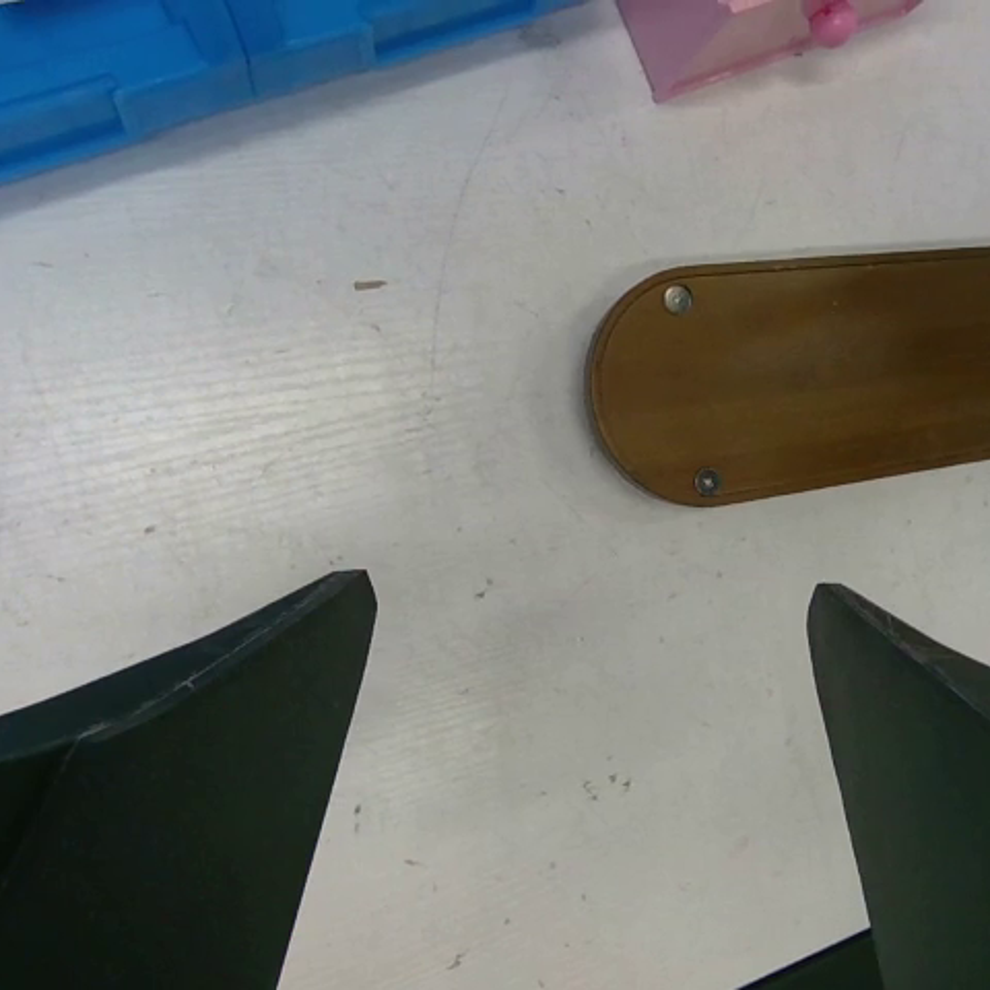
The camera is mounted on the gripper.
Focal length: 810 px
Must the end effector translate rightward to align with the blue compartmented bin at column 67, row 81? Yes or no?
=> no
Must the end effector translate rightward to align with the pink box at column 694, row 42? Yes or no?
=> yes
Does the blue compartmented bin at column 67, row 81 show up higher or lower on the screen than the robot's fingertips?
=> The blue compartmented bin at column 67, row 81 is higher in the frame.
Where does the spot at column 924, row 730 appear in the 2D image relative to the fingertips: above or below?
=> In the 2D image, the spot at column 924, row 730 is below the fingertips.
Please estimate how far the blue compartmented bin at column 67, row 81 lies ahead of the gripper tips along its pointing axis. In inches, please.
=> 6.4 inches or so.
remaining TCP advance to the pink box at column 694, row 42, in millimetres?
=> The pink box at column 694, row 42: 256 millimetres.
